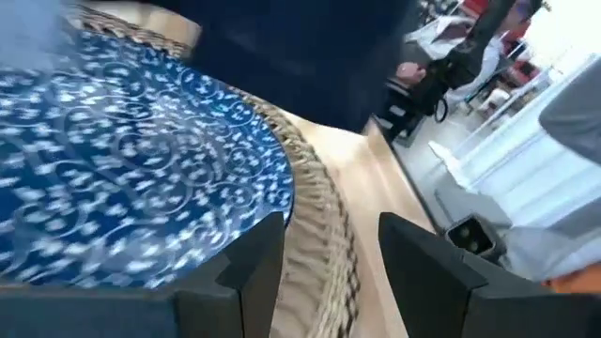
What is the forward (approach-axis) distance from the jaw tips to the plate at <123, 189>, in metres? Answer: 0.059
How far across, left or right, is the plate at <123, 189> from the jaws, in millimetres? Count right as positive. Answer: -111
